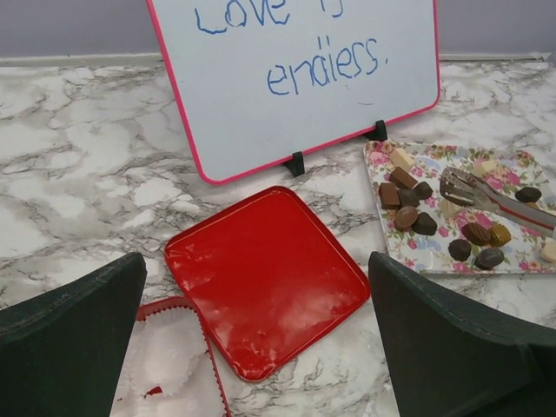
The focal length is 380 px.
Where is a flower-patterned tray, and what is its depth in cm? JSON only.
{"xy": [420, 251], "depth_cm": 48.4}
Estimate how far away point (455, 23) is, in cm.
70.9
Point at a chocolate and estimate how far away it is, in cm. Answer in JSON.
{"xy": [488, 260], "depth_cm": 47.0}
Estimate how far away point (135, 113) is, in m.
0.54
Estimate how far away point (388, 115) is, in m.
0.57
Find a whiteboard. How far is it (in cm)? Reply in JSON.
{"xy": [292, 69], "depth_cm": 47.7}
